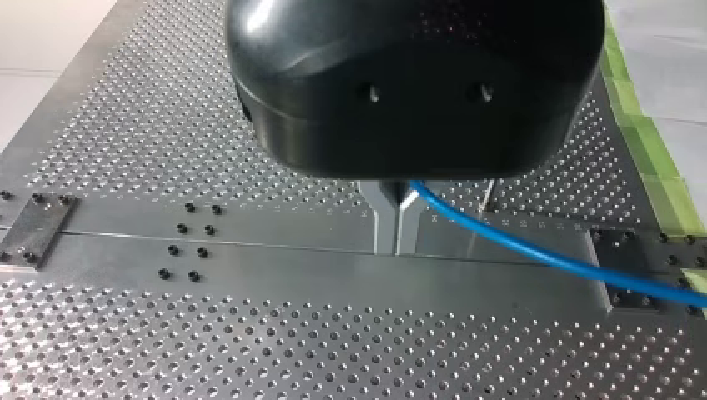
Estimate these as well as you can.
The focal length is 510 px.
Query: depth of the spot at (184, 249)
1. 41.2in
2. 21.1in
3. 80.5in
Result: 2.
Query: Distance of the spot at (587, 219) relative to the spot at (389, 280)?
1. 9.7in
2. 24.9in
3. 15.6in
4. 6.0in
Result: 1.
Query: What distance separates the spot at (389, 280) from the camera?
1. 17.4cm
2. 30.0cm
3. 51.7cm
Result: 3.
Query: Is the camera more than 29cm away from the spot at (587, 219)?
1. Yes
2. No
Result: 1.
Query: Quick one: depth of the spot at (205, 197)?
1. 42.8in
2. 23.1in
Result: 2.
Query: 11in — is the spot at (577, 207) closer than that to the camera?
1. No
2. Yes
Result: 1.
